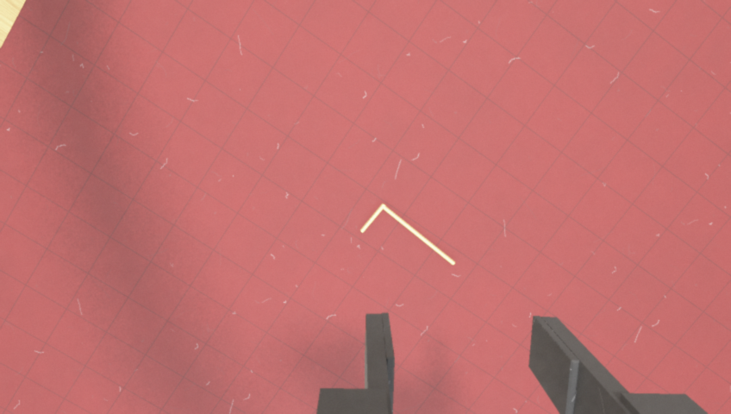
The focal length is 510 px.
How much distance lies between the hex key seen at x=409, y=228 and the point at x=414, y=26, point to point, in cm? Round it. Just the number. 14
the depth at the hex key seen at x=409, y=228, in cm? Round it. Just the number. 38
What distance is the point at x=414, y=26 from the camera at, in cm? Round it. Just the number. 35
I want to know how far the point at x=716, y=228 is from the camera. (Unit: cm) Round it. Just the number. 39
